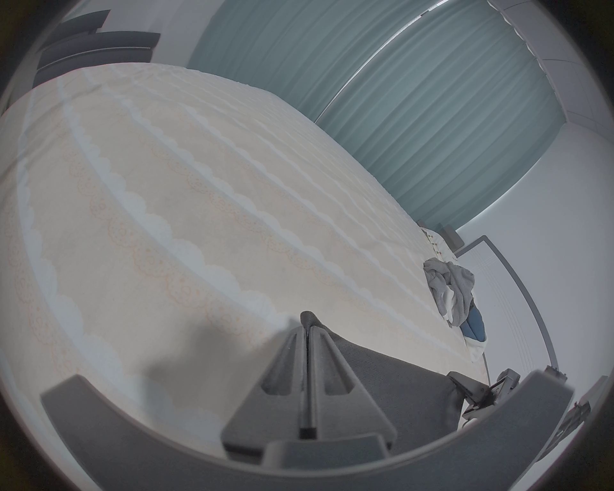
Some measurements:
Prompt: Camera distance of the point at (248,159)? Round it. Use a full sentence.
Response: In camera coordinates, the point at (248,159) has a depth of 8 in.

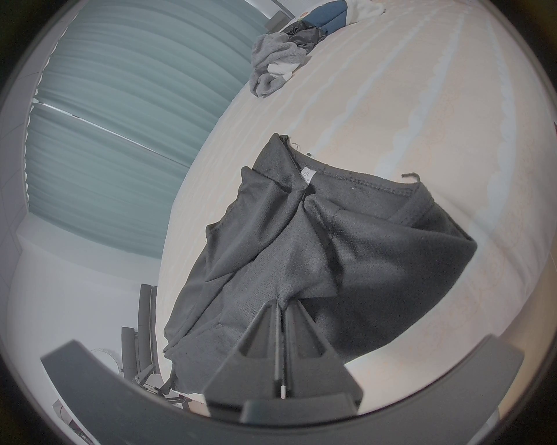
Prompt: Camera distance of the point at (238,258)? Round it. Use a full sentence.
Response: In camera coordinates, the point at (238,258) has a depth of 6 in.

